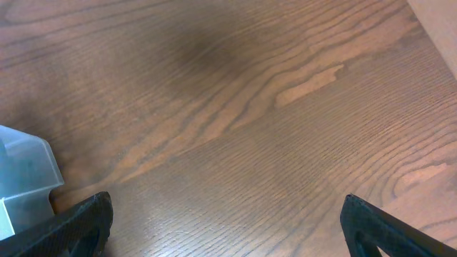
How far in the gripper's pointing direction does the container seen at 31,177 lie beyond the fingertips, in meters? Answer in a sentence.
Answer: Counting only the direction the gripper points, the container seen at 31,177 is ahead of the jaw tips by 0.120 m.
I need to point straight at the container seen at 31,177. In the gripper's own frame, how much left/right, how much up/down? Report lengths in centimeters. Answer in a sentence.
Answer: The alignment correction needed for the container seen at 31,177 in the gripper's frame is 20.2 cm to the left and 7.4 cm down.
